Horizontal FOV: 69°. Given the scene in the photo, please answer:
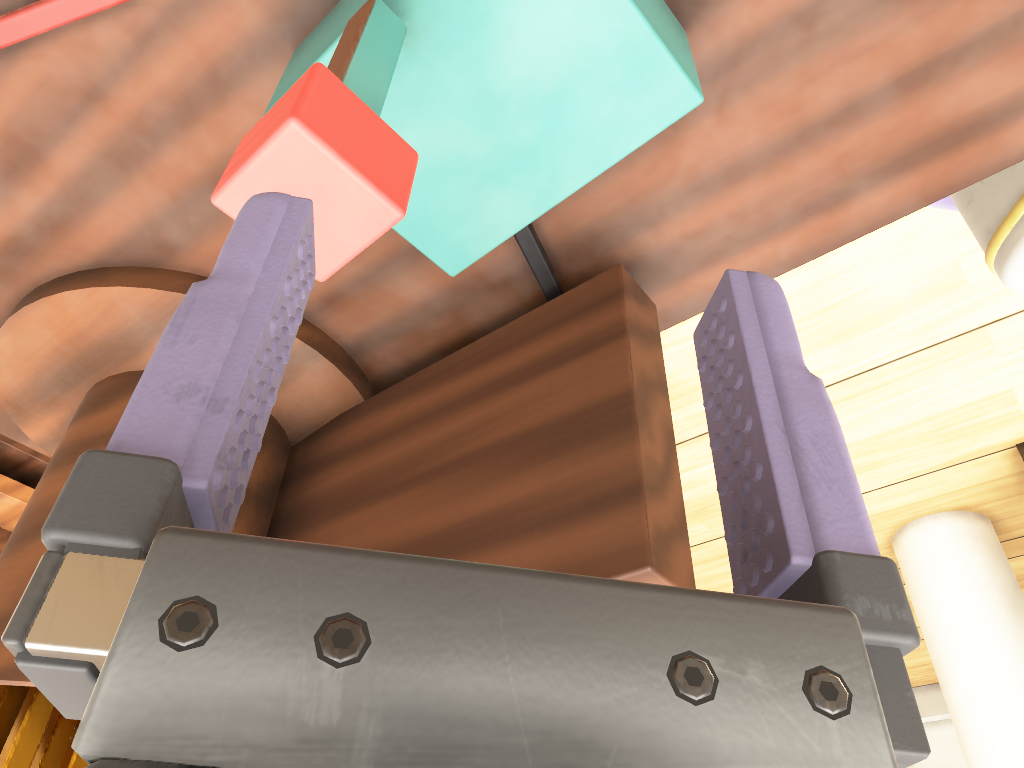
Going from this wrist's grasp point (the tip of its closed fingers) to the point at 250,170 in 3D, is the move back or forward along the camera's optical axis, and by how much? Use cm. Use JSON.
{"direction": "forward", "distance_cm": 5.0}

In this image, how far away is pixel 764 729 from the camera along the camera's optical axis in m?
0.065

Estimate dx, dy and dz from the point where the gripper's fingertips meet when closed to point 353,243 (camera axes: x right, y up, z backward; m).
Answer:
(-0.042, 0.017, -0.065)

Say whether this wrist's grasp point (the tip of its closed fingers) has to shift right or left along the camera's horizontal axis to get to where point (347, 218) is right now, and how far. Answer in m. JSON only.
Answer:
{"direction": "left", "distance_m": 0.043}

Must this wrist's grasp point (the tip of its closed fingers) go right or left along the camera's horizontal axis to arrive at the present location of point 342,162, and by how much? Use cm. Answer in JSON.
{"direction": "left", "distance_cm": 4.1}

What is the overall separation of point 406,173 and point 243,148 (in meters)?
0.042

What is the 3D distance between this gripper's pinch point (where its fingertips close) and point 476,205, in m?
0.208

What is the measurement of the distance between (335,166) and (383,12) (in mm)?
102

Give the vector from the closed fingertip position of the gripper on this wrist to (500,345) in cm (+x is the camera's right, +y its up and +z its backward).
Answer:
(-0.7, 0.3, -29.9)

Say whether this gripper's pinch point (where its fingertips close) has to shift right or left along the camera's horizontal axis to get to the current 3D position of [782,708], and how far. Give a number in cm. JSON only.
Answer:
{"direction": "right", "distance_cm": 2.4}

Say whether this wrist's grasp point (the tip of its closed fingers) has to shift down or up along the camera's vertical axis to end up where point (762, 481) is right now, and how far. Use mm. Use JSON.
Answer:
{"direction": "down", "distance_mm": 33}

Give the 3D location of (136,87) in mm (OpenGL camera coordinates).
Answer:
(-179, 141, -354)

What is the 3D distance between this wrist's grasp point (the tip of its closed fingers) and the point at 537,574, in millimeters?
69

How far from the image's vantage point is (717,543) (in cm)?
220.2

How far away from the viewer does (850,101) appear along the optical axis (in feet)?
1.144

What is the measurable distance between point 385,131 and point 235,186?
0.042 metres

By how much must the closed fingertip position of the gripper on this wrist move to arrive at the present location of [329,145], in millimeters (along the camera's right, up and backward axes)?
(-44, 37, -46)

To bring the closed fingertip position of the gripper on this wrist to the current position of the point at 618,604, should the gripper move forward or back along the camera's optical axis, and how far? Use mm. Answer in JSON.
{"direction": "back", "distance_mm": 58}

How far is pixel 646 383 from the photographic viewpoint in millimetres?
358

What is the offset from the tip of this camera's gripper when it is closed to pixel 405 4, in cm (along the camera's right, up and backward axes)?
(-3.9, 11.5, -13.5)
